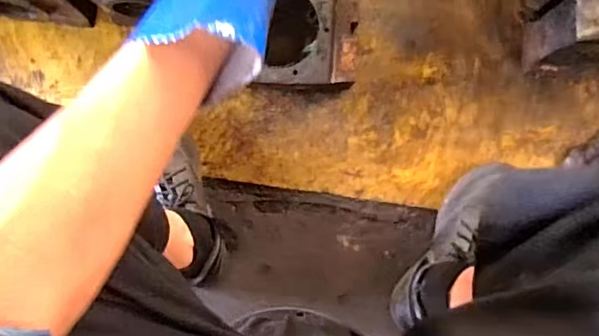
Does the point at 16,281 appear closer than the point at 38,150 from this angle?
Yes

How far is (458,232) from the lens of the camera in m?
0.728

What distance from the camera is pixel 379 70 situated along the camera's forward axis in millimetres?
805

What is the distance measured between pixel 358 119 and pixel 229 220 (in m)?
0.251

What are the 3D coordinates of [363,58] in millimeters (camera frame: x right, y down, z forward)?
(98, -171, 805)

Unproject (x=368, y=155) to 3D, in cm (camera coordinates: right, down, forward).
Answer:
(10.3, -2.1, 80.2)

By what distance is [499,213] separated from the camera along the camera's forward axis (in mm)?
572

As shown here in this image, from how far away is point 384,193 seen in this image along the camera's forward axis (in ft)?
2.635

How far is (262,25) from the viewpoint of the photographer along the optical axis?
0.320 metres

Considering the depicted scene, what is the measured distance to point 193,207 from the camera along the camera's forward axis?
0.701 m

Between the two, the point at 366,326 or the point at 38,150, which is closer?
the point at 38,150

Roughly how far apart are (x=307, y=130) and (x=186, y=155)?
0.189 m

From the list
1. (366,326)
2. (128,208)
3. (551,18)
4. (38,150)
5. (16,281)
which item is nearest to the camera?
(16,281)

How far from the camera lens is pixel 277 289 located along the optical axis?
78.7 centimetres

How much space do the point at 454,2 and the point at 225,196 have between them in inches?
18.13

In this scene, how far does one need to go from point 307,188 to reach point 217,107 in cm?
18.9

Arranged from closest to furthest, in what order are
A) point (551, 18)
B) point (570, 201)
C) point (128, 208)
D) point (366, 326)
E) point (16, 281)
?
point (16, 281) < point (128, 208) < point (570, 201) < point (551, 18) < point (366, 326)

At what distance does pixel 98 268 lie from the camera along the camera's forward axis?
1.008 feet

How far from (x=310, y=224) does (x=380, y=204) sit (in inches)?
4.37

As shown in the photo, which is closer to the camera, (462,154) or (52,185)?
(52,185)

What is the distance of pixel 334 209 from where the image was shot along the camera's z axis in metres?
0.801

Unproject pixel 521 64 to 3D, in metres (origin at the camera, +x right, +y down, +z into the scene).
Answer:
(0.336, -0.161, 0.820)

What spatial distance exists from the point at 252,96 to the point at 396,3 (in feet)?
0.875
